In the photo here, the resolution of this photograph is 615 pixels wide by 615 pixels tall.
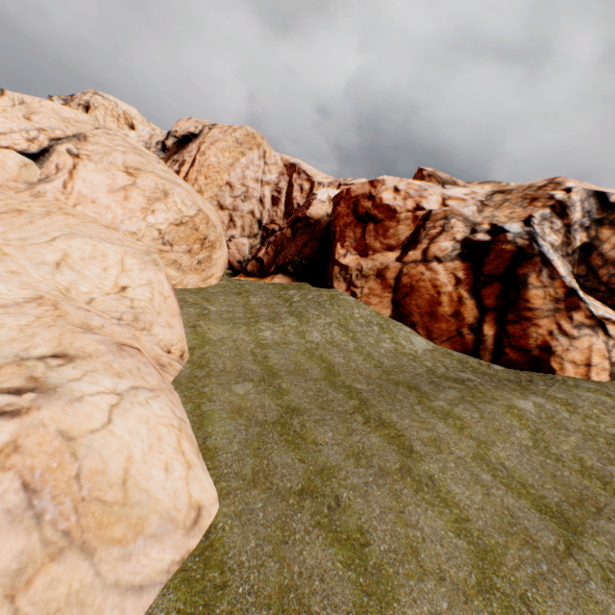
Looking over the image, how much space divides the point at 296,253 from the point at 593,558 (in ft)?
95.8

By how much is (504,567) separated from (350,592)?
394 cm

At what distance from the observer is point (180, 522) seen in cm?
652

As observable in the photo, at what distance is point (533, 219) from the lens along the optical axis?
20.7 metres

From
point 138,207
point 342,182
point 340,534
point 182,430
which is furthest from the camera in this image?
point 342,182

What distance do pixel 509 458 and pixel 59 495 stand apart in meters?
12.8

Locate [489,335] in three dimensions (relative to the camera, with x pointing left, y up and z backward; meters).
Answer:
(-12.00, -1.87, -20.27)

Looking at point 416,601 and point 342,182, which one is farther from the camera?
point 342,182

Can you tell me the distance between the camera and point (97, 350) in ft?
27.1

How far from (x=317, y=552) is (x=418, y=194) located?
25.8 m

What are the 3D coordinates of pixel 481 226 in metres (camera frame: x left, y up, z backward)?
(-12.59, 5.86, -22.20)

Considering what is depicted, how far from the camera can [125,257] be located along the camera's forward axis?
13984 millimetres

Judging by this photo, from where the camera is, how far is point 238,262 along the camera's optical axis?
51.7 meters

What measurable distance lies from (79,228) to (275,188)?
43701 millimetres

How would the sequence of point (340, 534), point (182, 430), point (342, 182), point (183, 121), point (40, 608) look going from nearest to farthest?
point (40, 608), point (340, 534), point (182, 430), point (342, 182), point (183, 121)

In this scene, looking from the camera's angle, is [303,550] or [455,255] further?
[455,255]

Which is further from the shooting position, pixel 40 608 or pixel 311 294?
pixel 311 294

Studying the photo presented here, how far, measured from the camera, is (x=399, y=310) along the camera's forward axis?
23.3 metres

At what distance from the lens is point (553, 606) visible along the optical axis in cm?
648

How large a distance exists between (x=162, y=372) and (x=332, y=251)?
2073 centimetres

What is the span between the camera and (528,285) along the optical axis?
63.0ft

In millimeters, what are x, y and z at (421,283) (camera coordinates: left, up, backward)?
(-8349, 1726, -22547)

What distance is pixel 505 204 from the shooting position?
2314 centimetres
